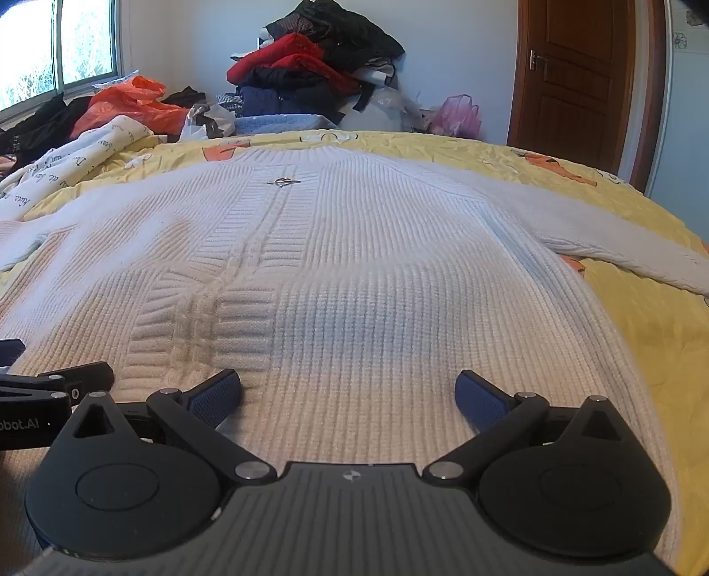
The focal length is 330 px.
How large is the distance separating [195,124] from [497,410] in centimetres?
82.4

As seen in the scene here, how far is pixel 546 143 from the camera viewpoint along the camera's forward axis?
1.730 meters

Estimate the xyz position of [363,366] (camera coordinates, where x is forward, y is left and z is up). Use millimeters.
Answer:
(146, -6, -32)

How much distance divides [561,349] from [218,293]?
18.3 cm

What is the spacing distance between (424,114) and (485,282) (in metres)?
1.864

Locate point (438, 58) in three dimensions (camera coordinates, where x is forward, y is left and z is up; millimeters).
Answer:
(1632, -555, 1503)

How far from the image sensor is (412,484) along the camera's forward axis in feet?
0.177

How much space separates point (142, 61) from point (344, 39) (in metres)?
1.608

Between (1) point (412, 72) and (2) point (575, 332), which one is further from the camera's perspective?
(1) point (412, 72)

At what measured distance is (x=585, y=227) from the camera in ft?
0.842

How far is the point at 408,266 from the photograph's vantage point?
20.0 centimetres

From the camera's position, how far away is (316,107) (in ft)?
4.505

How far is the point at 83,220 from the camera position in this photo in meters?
0.272

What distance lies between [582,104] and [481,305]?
2.322 metres

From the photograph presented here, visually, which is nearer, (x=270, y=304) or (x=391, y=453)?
(x=391, y=453)

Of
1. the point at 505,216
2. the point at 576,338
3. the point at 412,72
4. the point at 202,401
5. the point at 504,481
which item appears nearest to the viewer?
the point at 504,481

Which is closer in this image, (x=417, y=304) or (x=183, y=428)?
(x=183, y=428)

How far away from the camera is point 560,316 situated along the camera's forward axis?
165mm

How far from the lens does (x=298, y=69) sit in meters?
1.255

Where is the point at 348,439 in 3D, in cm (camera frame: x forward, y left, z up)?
(11.8, 0.1, -5.5)

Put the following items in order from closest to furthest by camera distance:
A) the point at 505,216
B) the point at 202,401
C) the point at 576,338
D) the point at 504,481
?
the point at 504,481
the point at 202,401
the point at 576,338
the point at 505,216

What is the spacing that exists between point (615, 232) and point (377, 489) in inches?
14.03

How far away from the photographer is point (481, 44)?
1.499m
